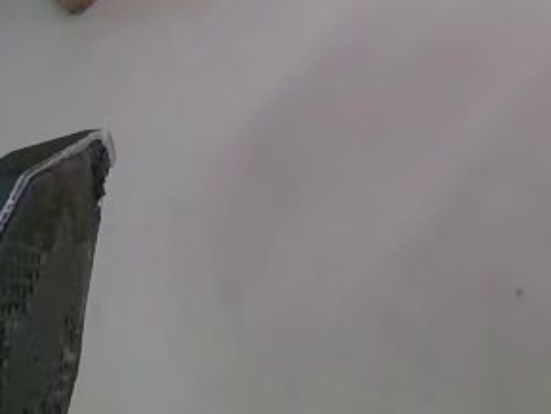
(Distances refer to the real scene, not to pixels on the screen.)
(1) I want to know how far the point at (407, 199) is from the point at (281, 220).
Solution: 2.6 cm
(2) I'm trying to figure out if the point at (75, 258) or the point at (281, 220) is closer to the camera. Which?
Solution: The point at (75, 258)
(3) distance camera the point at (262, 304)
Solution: 14.6 cm
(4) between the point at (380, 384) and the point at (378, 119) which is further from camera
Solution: The point at (378, 119)
